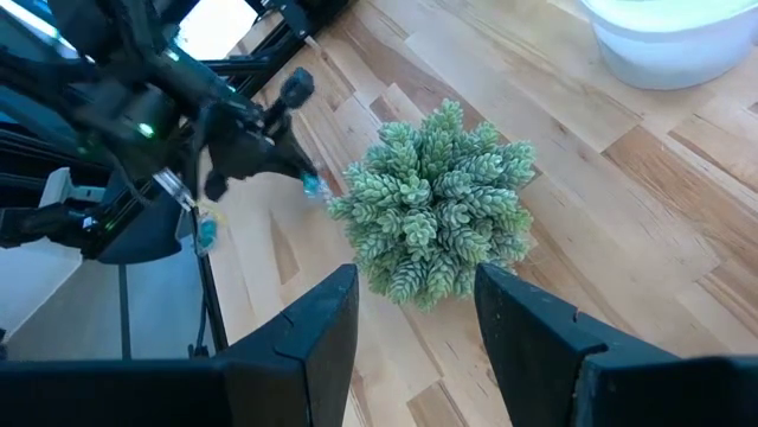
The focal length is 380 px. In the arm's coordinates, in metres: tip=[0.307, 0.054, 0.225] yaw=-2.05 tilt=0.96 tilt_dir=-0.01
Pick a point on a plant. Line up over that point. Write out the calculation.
Plant: at (438, 220)
Going straight down, the gripper lands at: (567, 356)
Error right in the picture: about -0.044 m
Error up in the picture: about 0.076 m
Picture right, in the arm's axes = (cos(yaw), sin(yaw)) = (cos(-2.05), sin(-2.05)) = (-0.461, -0.887)
Picture up, in the arm's axes = (-sin(yaw), cos(yaw)) = (0.887, -0.461)
Move = error right * picture right + error up * picture up = -0.044 * (-0.461, -0.887) + 0.076 * (0.887, -0.461) = (0.088, 0.004) m
Goal = tip + move = (0.307, 0.054) + (0.088, 0.004) = (0.395, 0.058) m
Distance to move = sqrt(0.088^2 + 0.004^2) = 0.088 m
Already lined up (within 0.02 m)? 0.088 >= 0.02, so no
